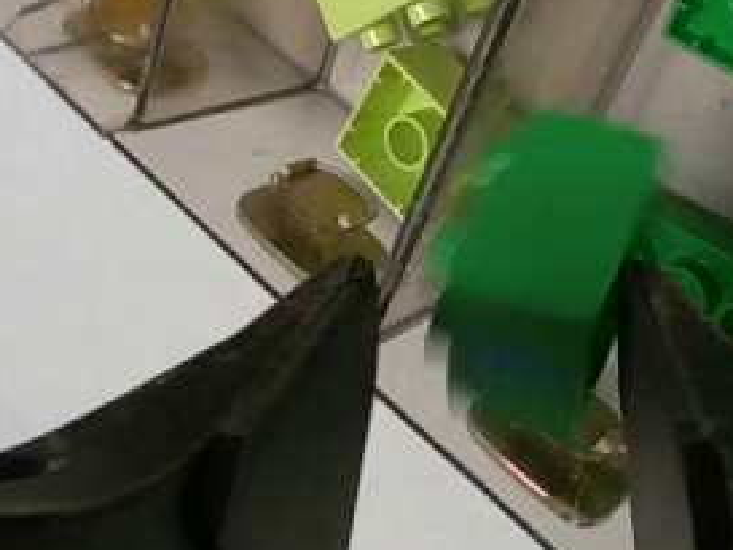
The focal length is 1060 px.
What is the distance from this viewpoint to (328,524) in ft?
0.40

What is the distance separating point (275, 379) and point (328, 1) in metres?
0.15

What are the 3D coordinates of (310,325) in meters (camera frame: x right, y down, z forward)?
(-0.006, 0.005, 0.116)

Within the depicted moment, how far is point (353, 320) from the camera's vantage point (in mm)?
132

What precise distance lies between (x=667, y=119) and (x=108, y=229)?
23.0cm

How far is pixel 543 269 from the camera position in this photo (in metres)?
0.14

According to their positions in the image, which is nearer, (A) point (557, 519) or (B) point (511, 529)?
(A) point (557, 519)

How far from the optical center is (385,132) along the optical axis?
0.25 m

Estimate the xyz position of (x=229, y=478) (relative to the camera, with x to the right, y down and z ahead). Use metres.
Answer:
(-0.010, 0.015, 0.083)

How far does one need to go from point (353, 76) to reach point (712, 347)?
0.650ft

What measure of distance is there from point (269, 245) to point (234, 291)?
0.11 metres

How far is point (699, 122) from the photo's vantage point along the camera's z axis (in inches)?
8.70

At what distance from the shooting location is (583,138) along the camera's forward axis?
14.8 cm

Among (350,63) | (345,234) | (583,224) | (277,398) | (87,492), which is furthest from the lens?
(350,63)

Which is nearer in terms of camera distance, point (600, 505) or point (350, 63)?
point (600, 505)

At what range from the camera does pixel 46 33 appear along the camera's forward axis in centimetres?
27.6

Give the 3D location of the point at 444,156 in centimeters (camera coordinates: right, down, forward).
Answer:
(1.5, -2.2, 19.6)

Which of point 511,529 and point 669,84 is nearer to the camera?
point 669,84

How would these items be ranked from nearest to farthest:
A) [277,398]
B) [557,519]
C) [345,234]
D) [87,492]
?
[87,492], [277,398], [557,519], [345,234]

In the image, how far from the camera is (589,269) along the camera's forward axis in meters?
0.14

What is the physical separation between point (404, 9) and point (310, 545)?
0.14 meters

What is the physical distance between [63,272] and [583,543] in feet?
0.91

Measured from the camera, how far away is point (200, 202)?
0.24 m
